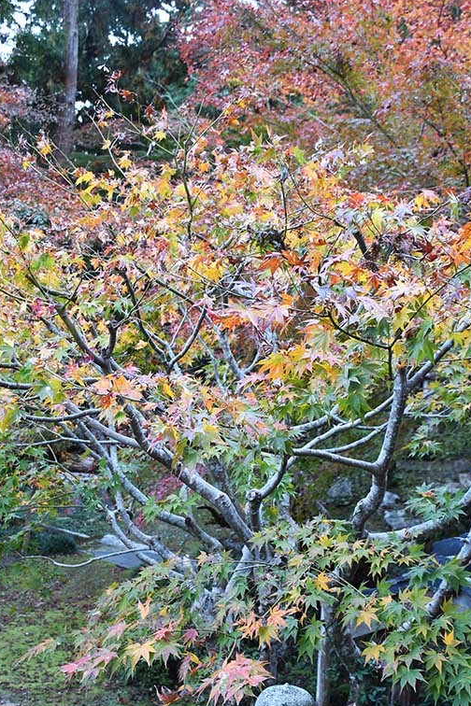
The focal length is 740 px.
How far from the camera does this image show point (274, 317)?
3377 millimetres

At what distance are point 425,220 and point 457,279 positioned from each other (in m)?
1.39

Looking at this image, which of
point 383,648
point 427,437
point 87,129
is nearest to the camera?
point 383,648

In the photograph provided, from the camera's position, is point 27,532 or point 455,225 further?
point 27,532

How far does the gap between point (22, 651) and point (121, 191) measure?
6.19 meters

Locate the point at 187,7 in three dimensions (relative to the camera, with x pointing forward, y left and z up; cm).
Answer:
(1785, 113, 799)

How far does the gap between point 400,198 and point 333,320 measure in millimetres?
3054

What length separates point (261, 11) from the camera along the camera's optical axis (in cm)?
1029

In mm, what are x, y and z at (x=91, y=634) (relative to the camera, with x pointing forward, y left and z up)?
(3962, 803, -1567)

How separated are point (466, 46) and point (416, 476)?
17.0 ft

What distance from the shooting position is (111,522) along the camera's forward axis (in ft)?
17.9

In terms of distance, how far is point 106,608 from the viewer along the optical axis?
4272mm

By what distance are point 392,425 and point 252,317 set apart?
3.09ft

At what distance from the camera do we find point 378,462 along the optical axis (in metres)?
3.85

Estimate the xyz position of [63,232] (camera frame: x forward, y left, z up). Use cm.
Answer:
(594, 138, 95)

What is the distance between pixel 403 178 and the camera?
7910 millimetres

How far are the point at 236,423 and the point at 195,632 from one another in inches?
40.5

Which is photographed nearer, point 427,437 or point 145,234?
point 145,234

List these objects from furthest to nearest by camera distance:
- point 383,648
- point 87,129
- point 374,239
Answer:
point 87,129 → point 374,239 → point 383,648

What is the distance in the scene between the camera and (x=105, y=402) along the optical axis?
11.5ft

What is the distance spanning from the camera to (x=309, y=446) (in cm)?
424

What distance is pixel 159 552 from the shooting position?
5.09 m

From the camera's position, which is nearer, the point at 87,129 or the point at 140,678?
the point at 140,678
